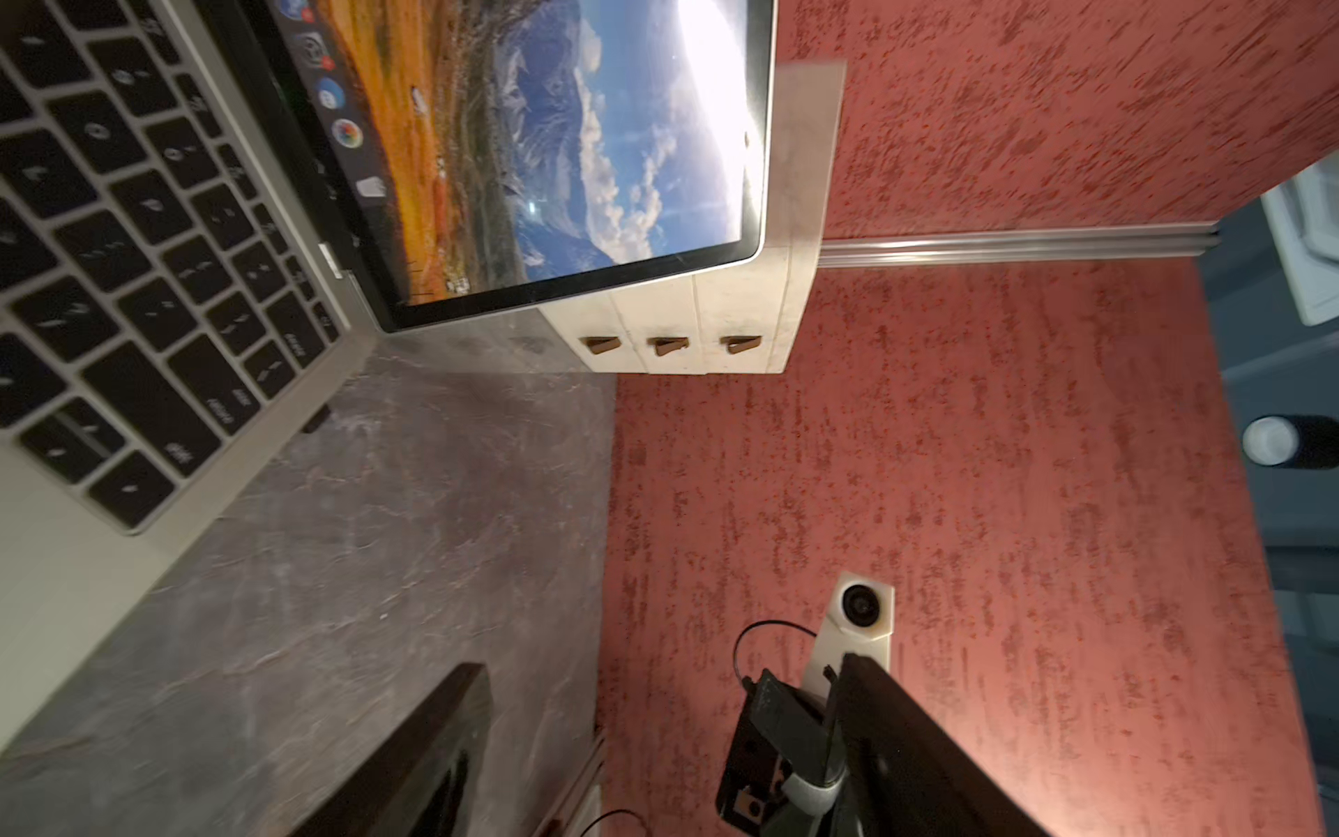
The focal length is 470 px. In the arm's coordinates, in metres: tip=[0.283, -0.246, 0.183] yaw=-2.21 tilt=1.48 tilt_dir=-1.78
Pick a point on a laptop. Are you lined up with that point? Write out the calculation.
Laptop: pixel (290, 181)
Going straight down, the gripper lands: left of the image
Gap right in the image ≈ 0.082 m
Gap up in the image ≈ 0.134 m
Image right, in the arm's axes = (cos(yaw), sin(yaw)) = (cos(-2.21), sin(-2.21)) = (-0.597, -0.803)
Image up, in the arm's axes = (-sin(yaw), cos(yaw)) = (0.803, -0.597)
Move = gap right · image right + gap up · image up = 0.082 · (-0.597, -0.803) + 0.134 · (0.803, -0.597) = (0.059, -0.146) m
New position = tip + move = (0.283, -0.246) + (0.059, -0.146) = (0.342, -0.392) m
Distance to move = √(0.059² + (-0.146)²) = 0.157 m
Lined up (within 0.02 m)? 0.157 ≥ 0.02, so no
